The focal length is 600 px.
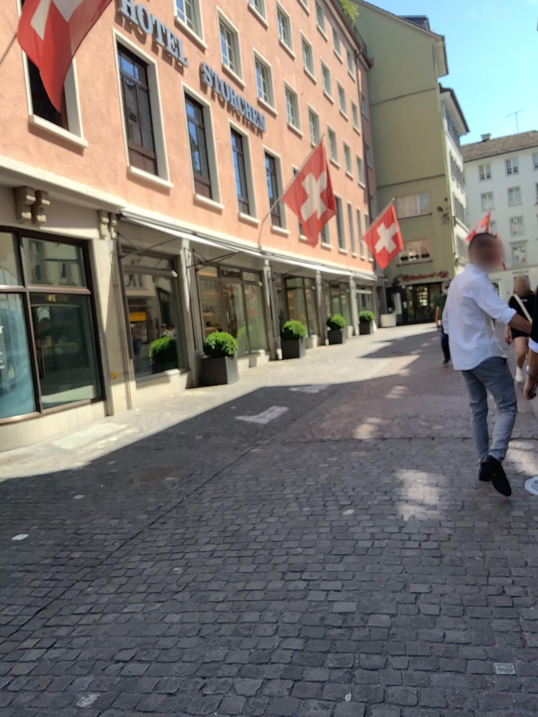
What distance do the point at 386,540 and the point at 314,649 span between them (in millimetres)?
1146

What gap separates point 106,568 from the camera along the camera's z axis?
346cm

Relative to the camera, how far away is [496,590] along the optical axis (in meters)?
2.68

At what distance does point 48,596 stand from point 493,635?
7.25ft

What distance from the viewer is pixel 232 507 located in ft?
14.1

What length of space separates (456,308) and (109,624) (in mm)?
2880

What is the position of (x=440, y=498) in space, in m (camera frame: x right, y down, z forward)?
(1.13, 0.95, 4.02)

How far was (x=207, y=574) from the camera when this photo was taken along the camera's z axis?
3.20 m

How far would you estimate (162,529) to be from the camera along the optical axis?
13.2ft

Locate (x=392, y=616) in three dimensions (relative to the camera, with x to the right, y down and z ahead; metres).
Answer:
(0.52, 1.10, 2.54)

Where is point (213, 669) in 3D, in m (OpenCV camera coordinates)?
(-0.22, 1.19, 2.29)

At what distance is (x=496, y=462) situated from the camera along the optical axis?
411 centimetres

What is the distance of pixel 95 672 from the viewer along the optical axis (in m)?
2.38

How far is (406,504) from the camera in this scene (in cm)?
397

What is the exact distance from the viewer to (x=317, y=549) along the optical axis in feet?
11.0

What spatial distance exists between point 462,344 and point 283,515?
1673mm
